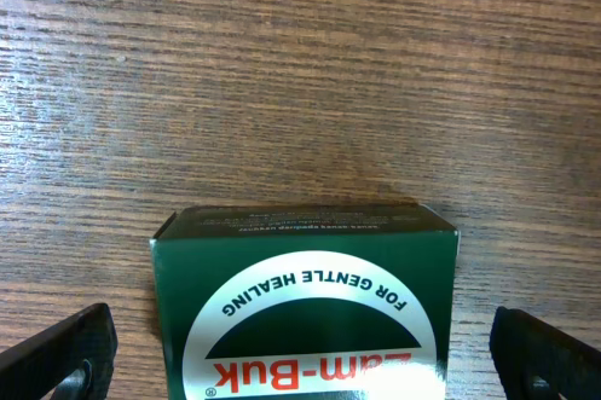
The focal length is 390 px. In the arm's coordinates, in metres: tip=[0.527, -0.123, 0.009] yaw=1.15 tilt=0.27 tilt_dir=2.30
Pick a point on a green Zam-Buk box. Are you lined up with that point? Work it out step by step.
Green Zam-Buk box: pixel (305, 290)
Where the gripper would land: (312, 324)
Offset right in the picture ≈ -0.003 m
Offset up in the picture ≈ 0.013 m
Picture right, in the arm's axes = (cos(yaw), sin(yaw)) = (cos(1.15), sin(1.15)) = (0.408, 0.913)
Picture up, in the arm's axes = (-sin(yaw), cos(yaw)) = (-0.913, 0.408)
Move = offset right * picture right + offset up * picture up = -0.003 * (0.408, 0.913) + 0.013 * (-0.913, 0.408) = (-0.013, 0.003) m
Goal = tip + move = (0.527, -0.123) + (-0.013, 0.003) = (0.514, -0.120) m
Distance to move = sqrt((-0.013)^2 + 0.003^2) = 0.013 m
Lined up (within 0.02 m)? 0.013 < 0.02, so yes
